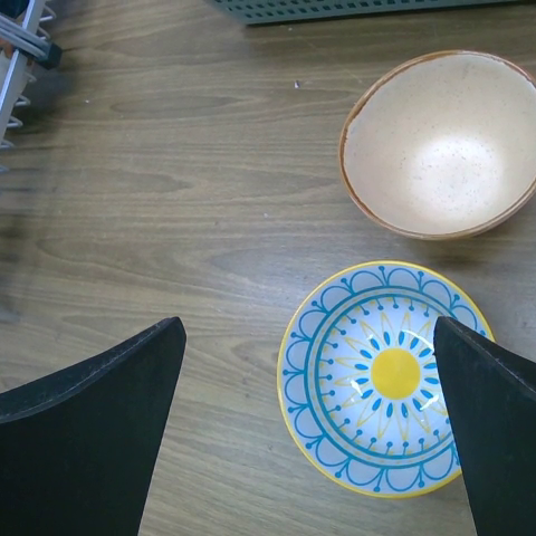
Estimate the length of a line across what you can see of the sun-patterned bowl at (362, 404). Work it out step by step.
True size ≈ 12.2 cm
Opposite edges: (351, 488), (405, 262)
Size in pixels = √((405 − 351)² + (488 − 262)²) = 232 px
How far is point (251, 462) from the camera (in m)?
0.308
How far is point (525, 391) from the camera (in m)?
0.083
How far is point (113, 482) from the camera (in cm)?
9.9
